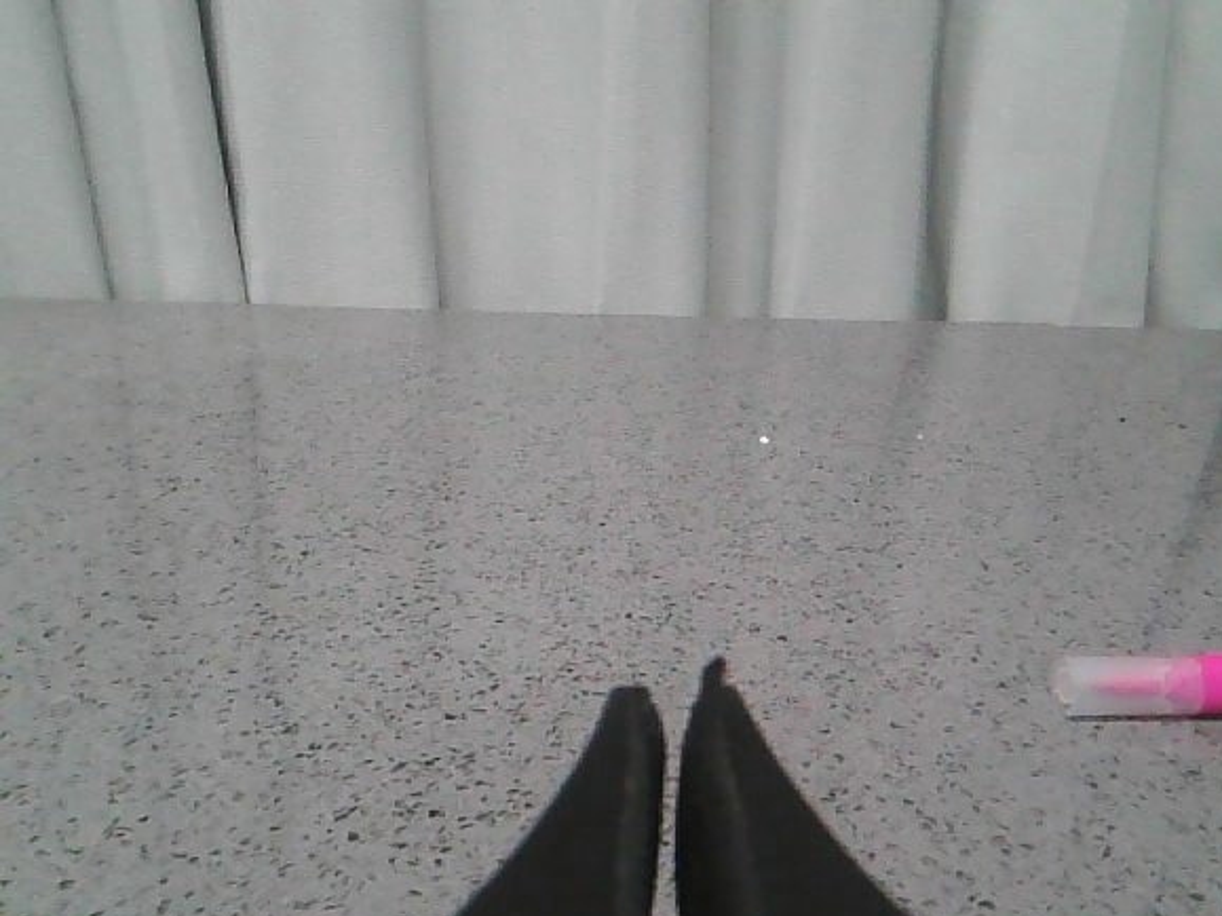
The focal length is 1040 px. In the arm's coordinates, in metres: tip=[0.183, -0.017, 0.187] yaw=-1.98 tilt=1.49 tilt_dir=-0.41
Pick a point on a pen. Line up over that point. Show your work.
Pen: at (1189, 684)
Spot straight below the gripper: below the picture
Offset right in the picture ≈ 0.135 m
Offset up in the picture ≈ 0.131 m
Picture right, in the arm's axes = (cos(yaw), sin(yaw)) = (cos(-1.98), sin(-1.98)) = (-0.398, -0.917)
Picture up, in the arm's axes = (-sin(yaw), cos(yaw)) = (0.917, -0.398)
Move = offset right · picture right + offset up · picture up = 0.135 · (-0.398, -0.917) + 0.131 · (0.917, -0.398) = (0.066, -0.176) m
New position = tip + move = (0.183, -0.017) + (0.066, -0.176) = (0.249, -0.193) m
Distance to move = √(0.066² + (-0.176)²) = 0.188 m
Already lined up (within 0.02 m)? 0.188 ≥ 0.02, so no
